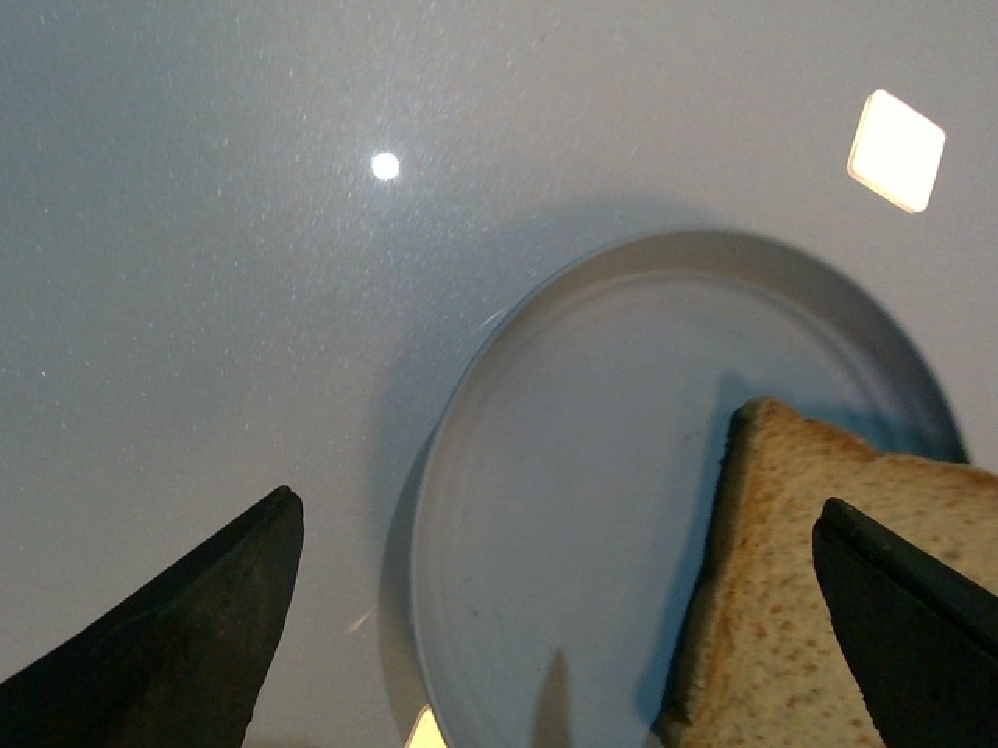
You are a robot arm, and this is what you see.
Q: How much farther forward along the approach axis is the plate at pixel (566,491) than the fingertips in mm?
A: 71mm
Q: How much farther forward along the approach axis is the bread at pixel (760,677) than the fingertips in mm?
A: 34mm
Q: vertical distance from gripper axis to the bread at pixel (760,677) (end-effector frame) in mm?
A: down: 93mm
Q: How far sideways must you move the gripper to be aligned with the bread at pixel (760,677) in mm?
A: right: 67mm
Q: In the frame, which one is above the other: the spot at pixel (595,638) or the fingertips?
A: the fingertips
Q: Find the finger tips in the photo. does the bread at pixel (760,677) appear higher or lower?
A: lower
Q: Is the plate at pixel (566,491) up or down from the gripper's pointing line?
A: down
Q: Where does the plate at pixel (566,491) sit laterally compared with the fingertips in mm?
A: right: 12mm
